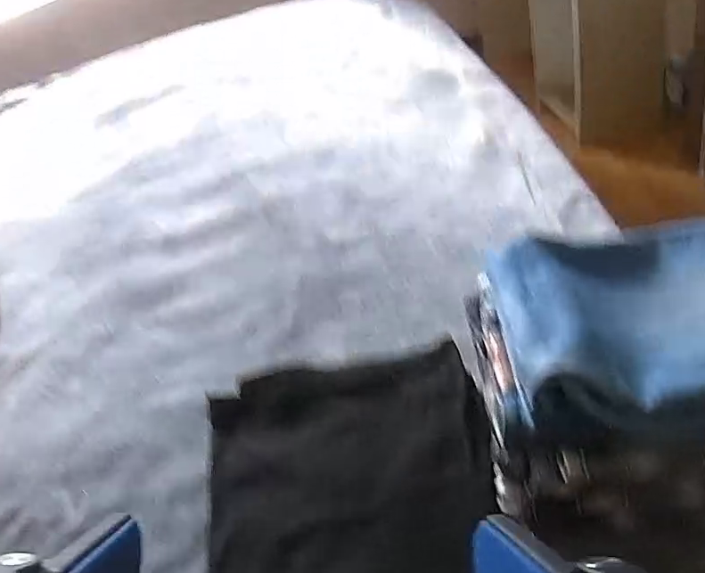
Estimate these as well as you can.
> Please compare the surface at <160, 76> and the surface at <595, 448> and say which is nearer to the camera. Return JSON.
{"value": "surface at <595, 448>"}
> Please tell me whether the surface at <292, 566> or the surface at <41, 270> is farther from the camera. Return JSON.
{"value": "surface at <41, 270>"}
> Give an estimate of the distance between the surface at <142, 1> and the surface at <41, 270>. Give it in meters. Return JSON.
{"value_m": 1.586}
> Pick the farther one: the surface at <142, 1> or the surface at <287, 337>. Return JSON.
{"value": "surface at <142, 1>"}
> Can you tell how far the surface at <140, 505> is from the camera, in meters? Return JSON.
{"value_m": 0.552}
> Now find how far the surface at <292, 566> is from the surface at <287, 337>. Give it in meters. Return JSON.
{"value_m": 0.275}
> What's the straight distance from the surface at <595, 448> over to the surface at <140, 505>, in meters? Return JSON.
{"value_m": 0.393}
